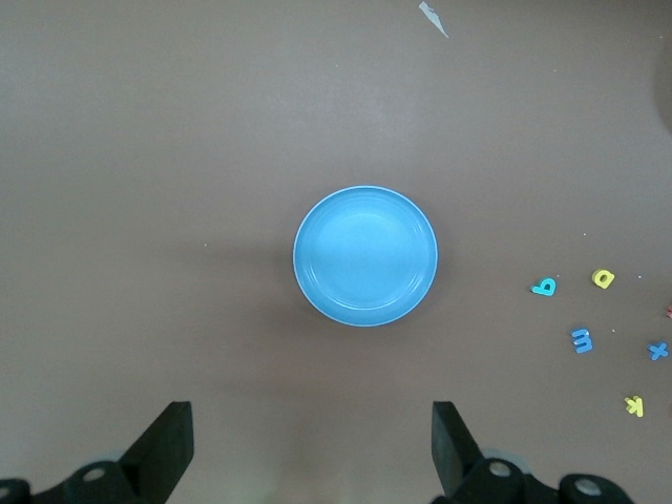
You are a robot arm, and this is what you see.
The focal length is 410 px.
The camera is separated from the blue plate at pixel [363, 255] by 57 cm.
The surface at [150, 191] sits 56 cm from the camera.
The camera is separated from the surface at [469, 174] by 56 cm.
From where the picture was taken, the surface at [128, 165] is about 55 cm away.
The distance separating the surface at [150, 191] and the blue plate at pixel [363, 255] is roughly 31 cm.
